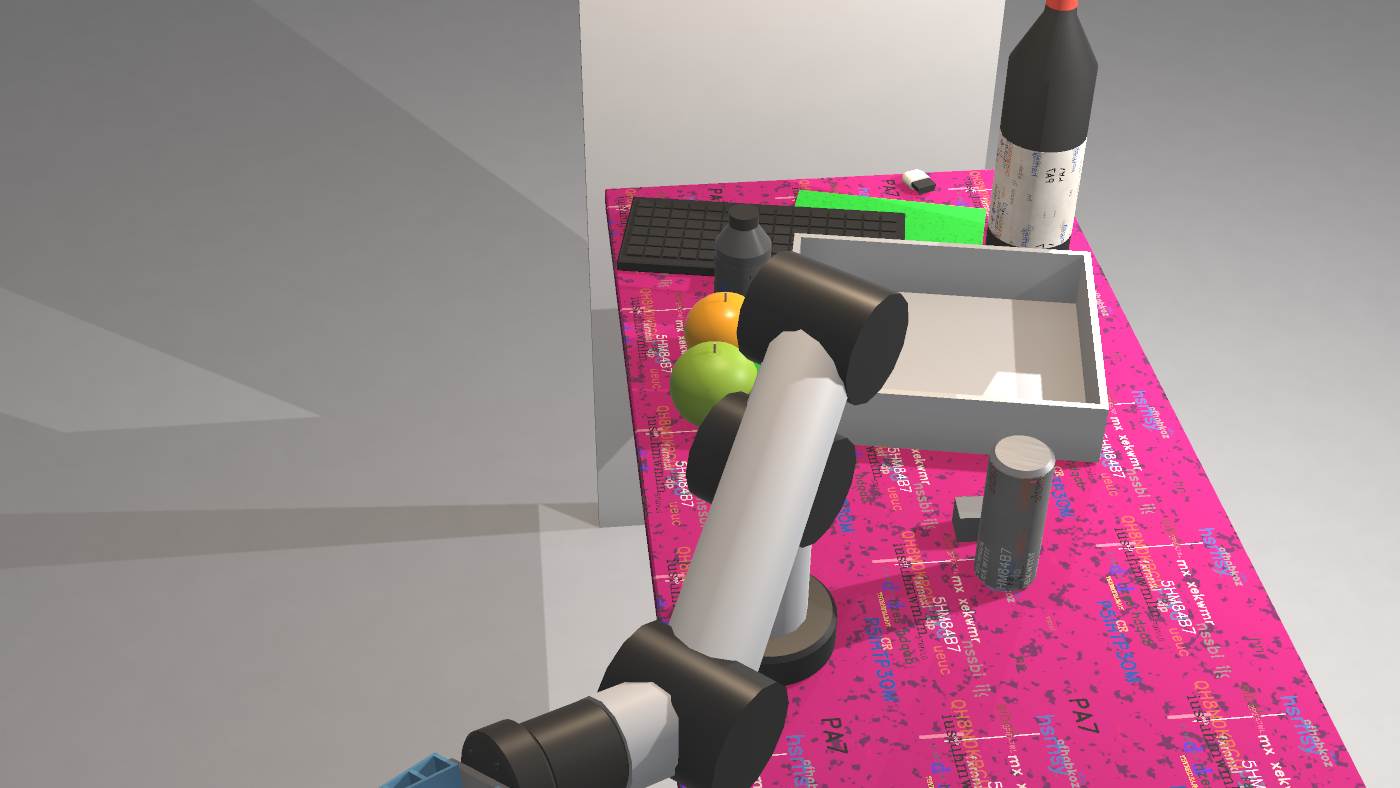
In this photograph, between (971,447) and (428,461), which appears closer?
(971,447)

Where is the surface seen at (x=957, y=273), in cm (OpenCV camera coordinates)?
(26.4, -12.4, 182.1)

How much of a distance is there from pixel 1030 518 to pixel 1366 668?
127.2 centimetres

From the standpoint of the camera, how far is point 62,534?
269.5 cm

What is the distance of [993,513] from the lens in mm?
1457

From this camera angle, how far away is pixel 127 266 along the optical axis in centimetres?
326.6

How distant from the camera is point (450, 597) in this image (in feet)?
8.510

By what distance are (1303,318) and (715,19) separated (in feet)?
4.782

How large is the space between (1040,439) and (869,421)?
0.157m

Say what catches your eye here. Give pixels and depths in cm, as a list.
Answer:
- plug [918, 181]: 200.6 cm
- bottle [1043, 132]: 176.2 cm

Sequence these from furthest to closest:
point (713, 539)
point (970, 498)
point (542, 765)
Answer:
point (970, 498) > point (713, 539) > point (542, 765)

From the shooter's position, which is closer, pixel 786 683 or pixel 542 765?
pixel 542 765

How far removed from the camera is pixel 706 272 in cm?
186.4

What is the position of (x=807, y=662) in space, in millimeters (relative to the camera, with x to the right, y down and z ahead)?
(85, 213, 1407)

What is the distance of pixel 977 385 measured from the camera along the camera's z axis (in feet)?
5.638

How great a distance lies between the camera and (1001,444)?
1.447 metres

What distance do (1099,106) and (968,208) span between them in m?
1.913

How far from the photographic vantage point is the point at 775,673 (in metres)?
1.401
